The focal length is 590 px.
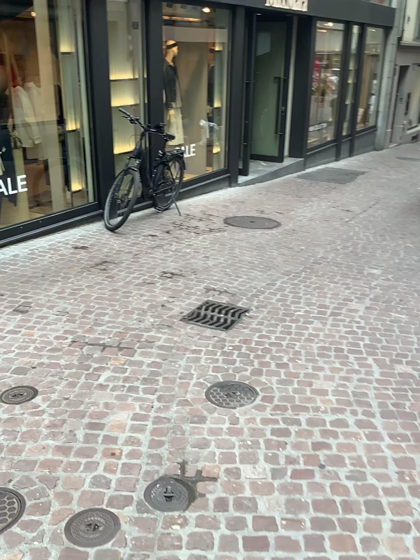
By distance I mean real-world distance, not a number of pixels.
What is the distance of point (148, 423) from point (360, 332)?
1792mm

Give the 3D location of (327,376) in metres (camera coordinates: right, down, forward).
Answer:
(0.69, 0.56, 3.42)

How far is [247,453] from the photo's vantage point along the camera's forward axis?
268 cm

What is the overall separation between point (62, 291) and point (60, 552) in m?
2.86

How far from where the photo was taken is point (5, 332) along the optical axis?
3926 millimetres

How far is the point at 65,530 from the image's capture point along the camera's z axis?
2.19 m

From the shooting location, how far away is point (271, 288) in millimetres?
4932

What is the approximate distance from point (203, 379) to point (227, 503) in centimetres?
108

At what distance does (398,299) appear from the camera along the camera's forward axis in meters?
4.65

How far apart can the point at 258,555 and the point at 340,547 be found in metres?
0.31

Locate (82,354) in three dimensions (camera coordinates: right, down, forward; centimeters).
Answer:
(-80, 47, 365)

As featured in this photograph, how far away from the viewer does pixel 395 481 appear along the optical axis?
2.49m

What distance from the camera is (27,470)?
2.53 metres

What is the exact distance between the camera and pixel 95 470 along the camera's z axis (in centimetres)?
255

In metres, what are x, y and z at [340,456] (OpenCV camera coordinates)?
(0.60, 0.81, 2.66)

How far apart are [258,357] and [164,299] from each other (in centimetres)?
121

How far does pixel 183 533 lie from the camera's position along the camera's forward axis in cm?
220
